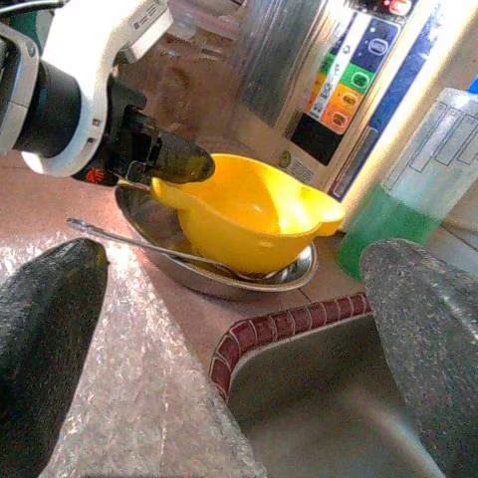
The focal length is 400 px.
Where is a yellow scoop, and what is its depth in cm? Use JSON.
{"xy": [272, 214], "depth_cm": 32.6}
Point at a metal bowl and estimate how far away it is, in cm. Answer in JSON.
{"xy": [154, 224], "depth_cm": 31.5}
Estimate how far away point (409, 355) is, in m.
0.078
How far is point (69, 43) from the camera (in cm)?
20.0
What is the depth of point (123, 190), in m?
0.286
